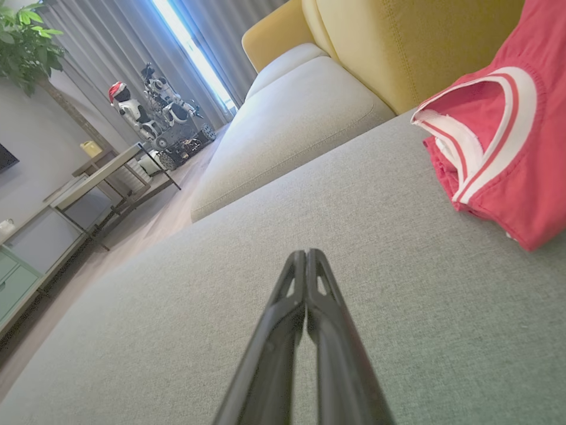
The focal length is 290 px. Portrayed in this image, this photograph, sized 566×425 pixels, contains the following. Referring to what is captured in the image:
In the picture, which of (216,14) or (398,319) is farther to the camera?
(216,14)

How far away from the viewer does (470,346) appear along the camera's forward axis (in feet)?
0.49

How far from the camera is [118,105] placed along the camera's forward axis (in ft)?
11.56

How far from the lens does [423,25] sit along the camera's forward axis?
0.48 m

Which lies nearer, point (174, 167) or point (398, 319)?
point (398, 319)

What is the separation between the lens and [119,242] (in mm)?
2276

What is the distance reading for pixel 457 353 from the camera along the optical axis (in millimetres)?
151

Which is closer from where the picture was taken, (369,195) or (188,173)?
(369,195)

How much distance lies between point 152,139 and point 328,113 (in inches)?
130.62

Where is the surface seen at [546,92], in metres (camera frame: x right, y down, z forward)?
(0.170, -0.078, 0.177)

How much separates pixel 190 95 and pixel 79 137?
1.30 metres

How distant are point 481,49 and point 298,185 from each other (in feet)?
1.33

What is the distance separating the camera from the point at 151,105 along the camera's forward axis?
349.5 cm

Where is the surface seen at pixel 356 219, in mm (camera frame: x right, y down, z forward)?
(70, 6, 272)

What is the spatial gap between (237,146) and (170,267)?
507 millimetres

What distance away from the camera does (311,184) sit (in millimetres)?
384

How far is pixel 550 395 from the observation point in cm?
11.8
